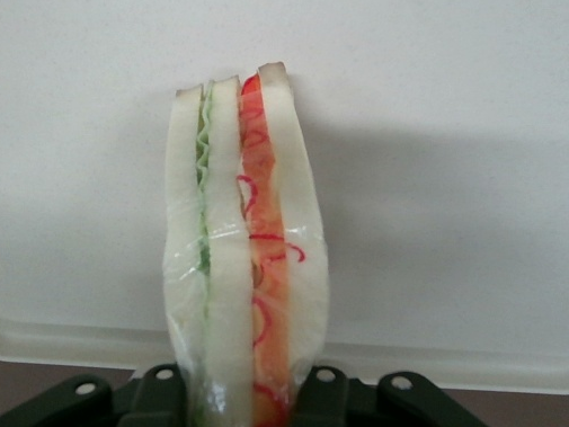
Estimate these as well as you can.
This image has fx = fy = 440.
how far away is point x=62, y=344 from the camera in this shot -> About 247mm.
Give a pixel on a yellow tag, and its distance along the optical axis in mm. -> I can't tell, because I don't see any yellow tag.
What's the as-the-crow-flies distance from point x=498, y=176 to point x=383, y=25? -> The distance is about 94mm.
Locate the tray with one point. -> x=460, y=92
